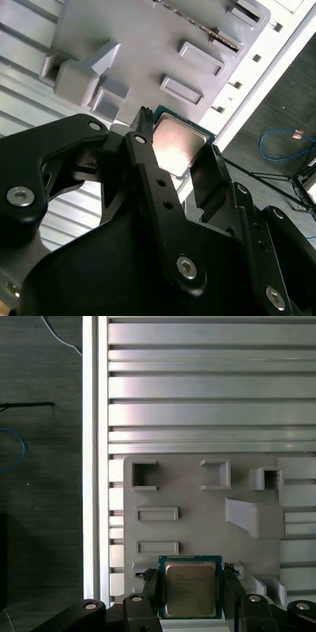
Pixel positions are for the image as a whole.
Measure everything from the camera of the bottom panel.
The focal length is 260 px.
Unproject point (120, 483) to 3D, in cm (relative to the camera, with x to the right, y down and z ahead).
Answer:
(-5.3, 1.3, 37.7)

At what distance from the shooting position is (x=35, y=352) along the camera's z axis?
4.218ft

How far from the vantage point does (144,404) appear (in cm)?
37.8

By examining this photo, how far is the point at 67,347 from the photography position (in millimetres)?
1274

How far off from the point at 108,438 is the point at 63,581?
1.066m

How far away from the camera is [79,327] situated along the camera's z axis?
127.7 centimetres

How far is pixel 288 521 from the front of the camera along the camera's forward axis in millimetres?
364

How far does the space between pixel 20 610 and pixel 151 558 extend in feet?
3.871

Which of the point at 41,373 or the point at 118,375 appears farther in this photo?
the point at 41,373

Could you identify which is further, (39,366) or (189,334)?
(39,366)

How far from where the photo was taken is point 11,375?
1.292m

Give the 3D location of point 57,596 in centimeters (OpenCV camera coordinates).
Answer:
(-46.2, 56.7, 121.6)

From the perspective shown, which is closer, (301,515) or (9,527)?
(301,515)

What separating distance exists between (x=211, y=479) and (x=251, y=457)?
0.217 feet

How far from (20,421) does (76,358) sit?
404mm

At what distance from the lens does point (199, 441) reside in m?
0.373

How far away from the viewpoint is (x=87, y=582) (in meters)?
0.369
